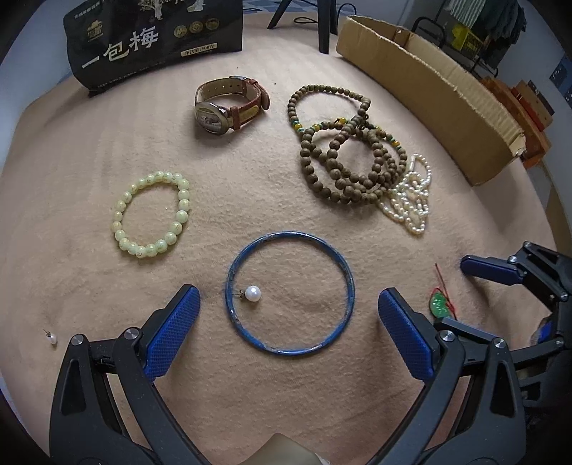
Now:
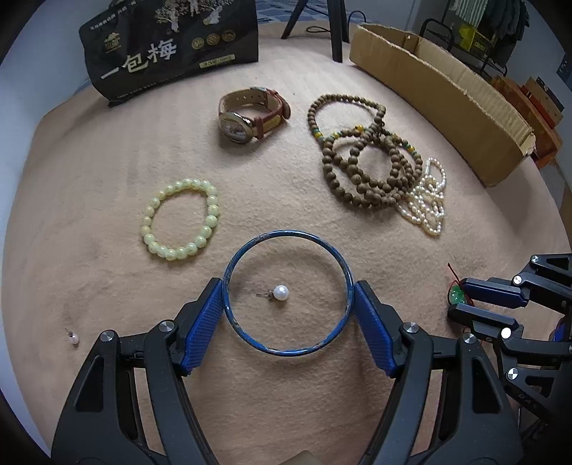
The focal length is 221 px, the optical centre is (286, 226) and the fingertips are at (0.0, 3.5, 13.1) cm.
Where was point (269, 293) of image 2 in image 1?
[241, 294]
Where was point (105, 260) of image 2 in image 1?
[79, 257]
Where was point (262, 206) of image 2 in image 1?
[234, 200]
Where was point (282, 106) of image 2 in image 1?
[260, 96]
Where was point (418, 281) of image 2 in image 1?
[399, 282]
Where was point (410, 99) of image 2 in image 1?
[396, 93]
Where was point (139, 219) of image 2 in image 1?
[111, 213]
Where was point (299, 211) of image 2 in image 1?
[273, 207]
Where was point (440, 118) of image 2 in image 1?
[428, 114]
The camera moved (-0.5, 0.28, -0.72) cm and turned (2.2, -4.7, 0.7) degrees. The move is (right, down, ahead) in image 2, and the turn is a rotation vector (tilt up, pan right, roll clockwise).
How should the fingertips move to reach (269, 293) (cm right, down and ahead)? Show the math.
Match in image 1: (241, 294)
Lens distortion: small
With the camera's turn undone = (241, 294) rotated by (-2.2, 4.7, -0.7) degrees = (260, 303)
Disparity in y = 303 - 293 = 10 px
Pixels from centre = 303 - 226 = 77 px
Depth = (focal length * move down - pixels from centre * move ahead) / disparity = (221 * 0.28 - 77 * (-0.72)) / 10 = (61.88 - (-55.44)) / 10 = 117.32 / 10 = 11.7 cm
Right of the camera ~ -0.9 cm
Down from the camera ~ 3.7 cm
Offset = (right, down, depth) - fingertips = (-0.9, 3.7, 11.7) - (0.0, 3.5, 13.1) = (-0.9, 0.2, -1.4) cm
Between the fingers? yes
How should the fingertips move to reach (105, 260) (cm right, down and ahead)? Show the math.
Match in image 1: (79, 257)
Lens distortion: too large to triangulate
Depth by eye ~ 12.3 cm
Right of the camera ~ -13.6 cm
Down from the camera ~ 2.6 cm
Offset = (right, down, depth) - fingertips = (-13.6, 2.6, 12.3) - (0.0, 3.5, 13.1) = (-13.6, -0.9, -0.8) cm
Between the fingers? no
